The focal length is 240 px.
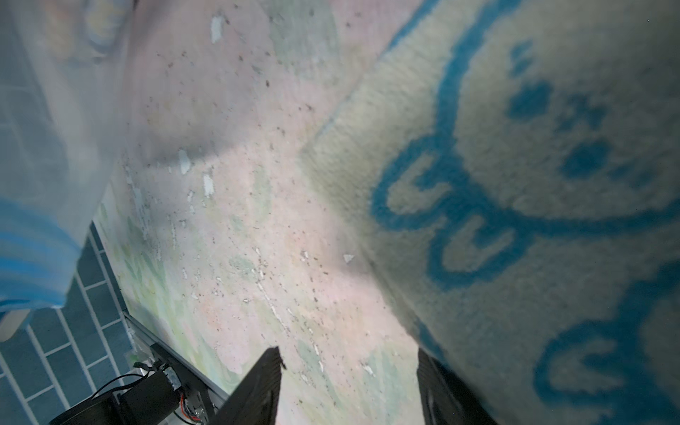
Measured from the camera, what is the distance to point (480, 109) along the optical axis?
0.073 meters

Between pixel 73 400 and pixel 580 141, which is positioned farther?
pixel 73 400

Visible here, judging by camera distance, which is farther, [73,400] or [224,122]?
[73,400]

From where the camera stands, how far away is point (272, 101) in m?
0.124

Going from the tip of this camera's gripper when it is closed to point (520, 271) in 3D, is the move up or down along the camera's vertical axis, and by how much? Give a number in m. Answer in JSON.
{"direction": "up", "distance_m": 0.035}

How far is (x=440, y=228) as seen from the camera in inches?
3.49

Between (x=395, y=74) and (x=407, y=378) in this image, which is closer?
(x=395, y=74)

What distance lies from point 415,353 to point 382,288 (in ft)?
0.105

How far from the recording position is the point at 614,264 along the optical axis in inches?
2.57

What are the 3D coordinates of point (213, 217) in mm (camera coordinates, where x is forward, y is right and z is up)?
(193, -105, 2)

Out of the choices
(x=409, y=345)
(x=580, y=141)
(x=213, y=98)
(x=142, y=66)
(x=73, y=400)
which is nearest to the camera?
(x=580, y=141)

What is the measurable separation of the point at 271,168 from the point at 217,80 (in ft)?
0.204

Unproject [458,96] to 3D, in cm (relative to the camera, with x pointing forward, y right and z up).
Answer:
(7.5, 3.6, 3.6)

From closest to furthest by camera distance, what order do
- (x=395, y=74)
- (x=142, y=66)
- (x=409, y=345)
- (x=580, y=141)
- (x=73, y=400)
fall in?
(x=580, y=141) < (x=395, y=74) < (x=409, y=345) < (x=142, y=66) < (x=73, y=400)

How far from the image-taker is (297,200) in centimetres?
13.2

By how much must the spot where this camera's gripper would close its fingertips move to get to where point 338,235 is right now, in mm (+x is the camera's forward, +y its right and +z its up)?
(26, -3, 44)

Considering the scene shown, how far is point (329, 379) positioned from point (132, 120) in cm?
29.1

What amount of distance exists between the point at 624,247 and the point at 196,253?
0.276 meters

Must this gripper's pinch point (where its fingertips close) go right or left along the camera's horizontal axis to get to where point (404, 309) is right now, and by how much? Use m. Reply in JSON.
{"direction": "right", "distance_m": 0.028}

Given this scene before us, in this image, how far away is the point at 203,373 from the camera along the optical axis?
31.9 centimetres

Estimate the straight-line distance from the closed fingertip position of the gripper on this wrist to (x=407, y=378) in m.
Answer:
0.046

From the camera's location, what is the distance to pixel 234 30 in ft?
0.415

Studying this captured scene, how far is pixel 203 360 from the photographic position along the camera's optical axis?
0.305m

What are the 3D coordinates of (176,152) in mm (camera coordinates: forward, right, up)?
(201, -140, 53)

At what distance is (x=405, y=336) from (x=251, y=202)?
0.118 m

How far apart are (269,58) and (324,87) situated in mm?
37

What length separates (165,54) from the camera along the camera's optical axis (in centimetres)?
17.1
